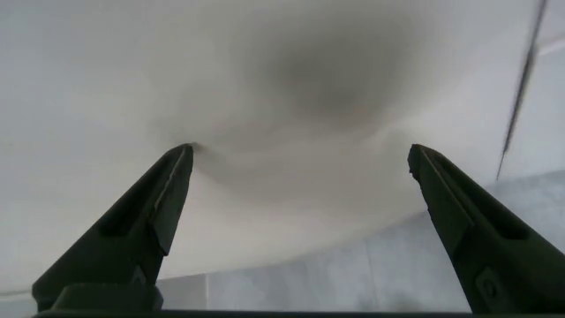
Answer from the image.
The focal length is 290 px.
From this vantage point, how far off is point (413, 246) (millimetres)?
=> 628 mm
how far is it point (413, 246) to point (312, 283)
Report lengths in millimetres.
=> 274 mm
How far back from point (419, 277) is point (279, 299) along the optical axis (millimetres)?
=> 189 mm
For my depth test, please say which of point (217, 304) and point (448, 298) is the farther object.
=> Point (217, 304)
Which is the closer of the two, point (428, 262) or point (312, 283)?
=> Point (428, 262)
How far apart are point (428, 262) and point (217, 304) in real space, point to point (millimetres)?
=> 635 mm
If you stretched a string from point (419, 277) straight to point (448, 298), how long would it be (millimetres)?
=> 59 mm
